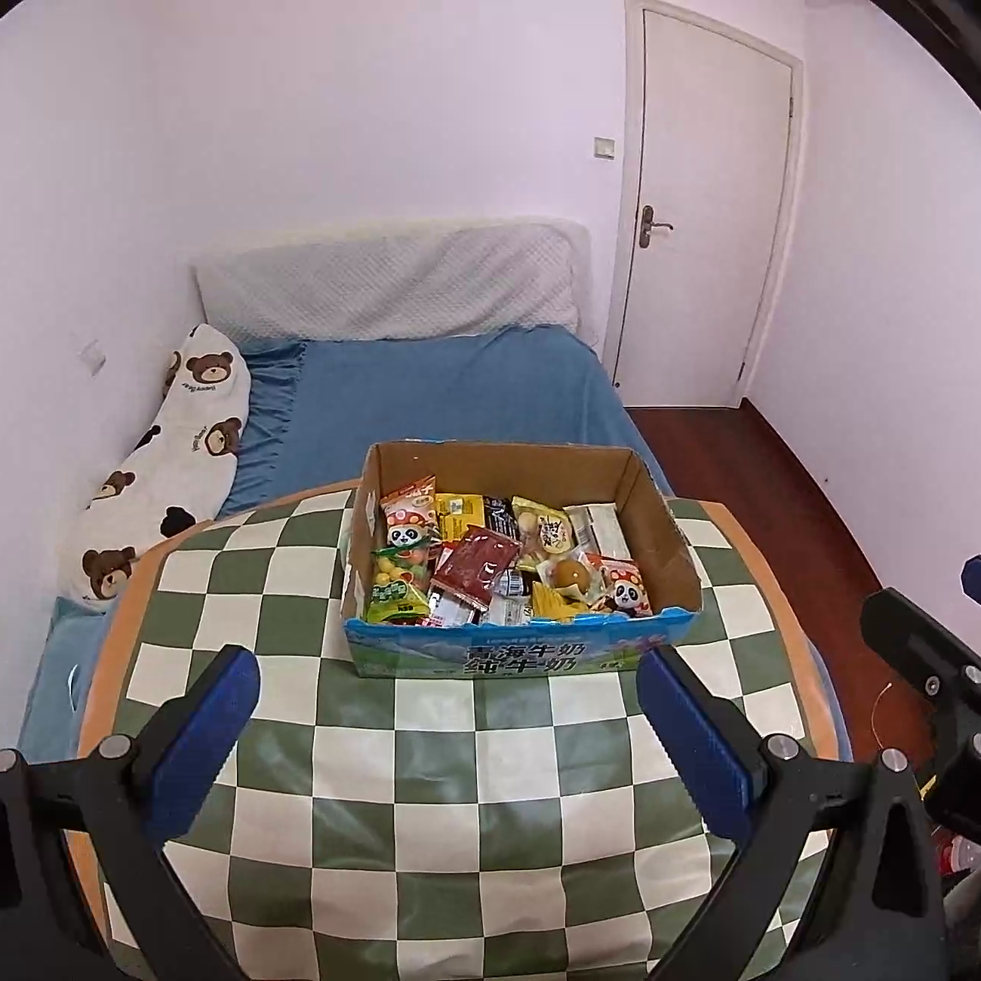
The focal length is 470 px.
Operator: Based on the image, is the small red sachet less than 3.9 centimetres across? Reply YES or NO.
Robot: NO
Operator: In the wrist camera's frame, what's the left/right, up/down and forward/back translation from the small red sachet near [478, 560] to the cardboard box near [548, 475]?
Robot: Right by 9.4 centimetres, up by 9.5 centimetres, forward by 8.6 centimetres
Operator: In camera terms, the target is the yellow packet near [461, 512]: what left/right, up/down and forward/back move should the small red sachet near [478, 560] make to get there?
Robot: Left by 1.5 centimetres, up by 4.8 centimetres, forward by 6.3 centimetres
